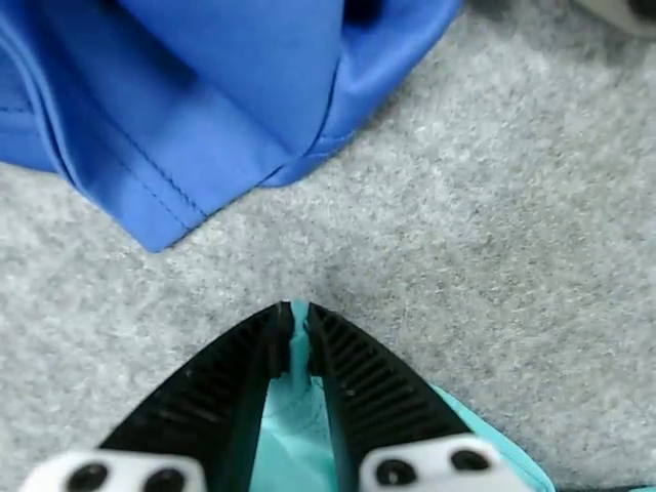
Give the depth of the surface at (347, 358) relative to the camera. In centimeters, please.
11 cm.
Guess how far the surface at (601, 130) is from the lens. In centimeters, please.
13 cm.
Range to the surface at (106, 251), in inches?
5 in.
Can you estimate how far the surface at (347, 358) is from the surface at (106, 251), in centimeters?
8 cm.
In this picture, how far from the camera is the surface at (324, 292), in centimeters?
15 cm.
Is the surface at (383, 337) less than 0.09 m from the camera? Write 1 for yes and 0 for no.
0
